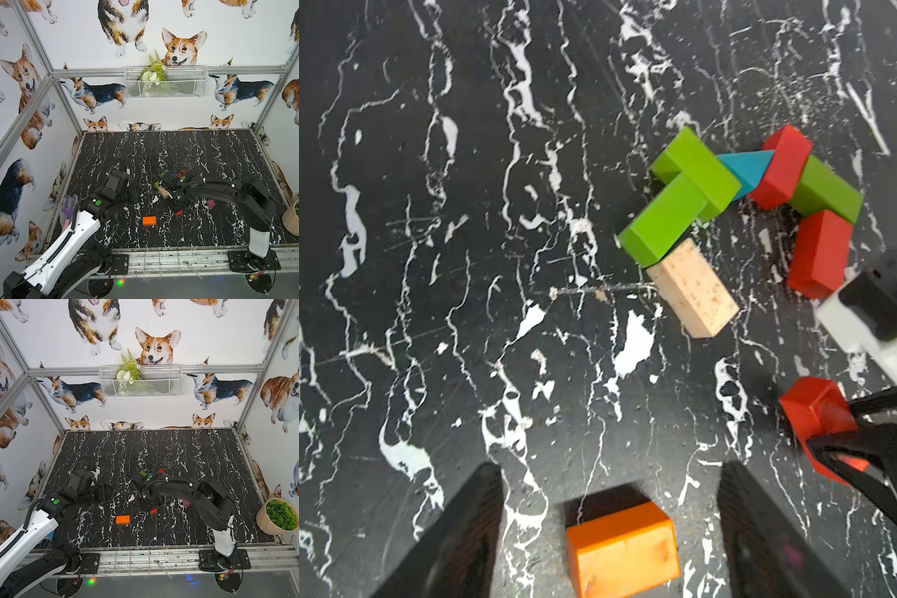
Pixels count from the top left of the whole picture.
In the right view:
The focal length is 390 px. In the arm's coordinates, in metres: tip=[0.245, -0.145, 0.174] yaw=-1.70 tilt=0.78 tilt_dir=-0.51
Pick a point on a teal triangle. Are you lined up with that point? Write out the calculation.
Teal triangle: at (747, 172)
Going straight down, the gripper lands at: (525, 414)
Offset right in the picture ~ 0.152 m
Offset up in the picture ~ 0.158 m
Picture right, in the arm's axes = (cos(yaw), sin(yaw)) = (cos(-1.70), sin(-1.70)) = (-0.129, -0.992)
Picture up, in the arm's axes = (-sin(yaw), cos(yaw)) = (0.992, -0.129)
Move = offset right * picture right + offset up * picture up = 0.152 * (-0.129, -0.992) + 0.158 * (0.992, -0.129) = (0.137, -0.171) m
Target = tip + move = (0.245, -0.145) + (0.137, -0.171) = (0.382, -0.316) m
Distance to move = sqrt(0.137**2 + (-0.171)**2) = 0.219 m
Lined up (within 0.02 m)? 0.219 >= 0.02, so no
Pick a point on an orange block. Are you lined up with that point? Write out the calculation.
Orange block: at (619, 554)
Going straight down, the gripper lands at: (525, 414)
Offset right in the picture ~ 0.050 m
Offset up in the picture ~ -0.067 m
Picture right, in the arm's axes = (cos(yaw), sin(yaw)) = (cos(-1.70), sin(-1.70)) = (-0.129, -0.992)
Picture up, in the arm's axes = (-sin(yaw), cos(yaw)) = (0.992, -0.129)
Move = offset right * picture right + offset up * picture up = 0.050 * (-0.129, -0.992) + (-0.067) * (0.992, -0.129) = (-0.073, -0.041) m
Target = tip + move = (0.245, -0.145) + (-0.073, -0.041) = (0.172, -0.186) m
Distance to move = sqrt((-0.073)**2 + (-0.041)**2) = 0.084 m
Lined up (within 0.02 m)? 0.084 >= 0.02, so no
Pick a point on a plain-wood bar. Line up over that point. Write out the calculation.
Plain-wood bar: at (693, 286)
Going straight down, the gripper lands at: (525, 414)
Offset right in the picture ~ 0.103 m
Offset up in the picture ~ 0.075 m
Picture right, in the arm's axes = (cos(yaw), sin(yaw)) = (cos(-1.70), sin(-1.70)) = (-0.129, -0.992)
Picture up, in the arm's axes = (-sin(yaw), cos(yaw)) = (0.992, -0.129)
Move = offset right * picture right + offset up * picture up = 0.103 * (-0.129, -0.992) + 0.075 * (0.992, -0.129) = (0.061, -0.112) m
Target = tip + move = (0.245, -0.145) + (0.061, -0.112) = (0.306, -0.257) m
Distance to move = sqrt(0.061**2 + (-0.112)**2) = 0.128 m
Lined up before the move (within 0.02 m)? 0.128 >= 0.02, so no
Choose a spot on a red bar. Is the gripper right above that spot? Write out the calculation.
Red bar: at (783, 166)
Going straight down, the gripper lands at: (525, 414)
Offset right in the picture ~ 0.187 m
Offset up in the picture ~ 0.168 m
Picture right, in the arm's axes = (cos(yaw), sin(yaw)) = (cos(-1.70), sin(-1.70)) = (-0.129, -0.992)
Picture up, in the arm's axes = (-sin(yaw), cos(yaw)) = (0.992, -0.129)
Move = offset right * picture right + offset up * picture up = 0.187 * (-0.129, -0.992) + 0.168 * (0.992, -0.129) = (0.143, -0.207) m
Target = tip + move = (0.245, -0.145) + (0.143, -0.207) = (0.388, -0.352) m
Distance to move = sqrt(0.143**2 + (-0.207)**2) = 0.252 m
Lined up (within 0.02 m)? 0.252 >= 0.02, so no
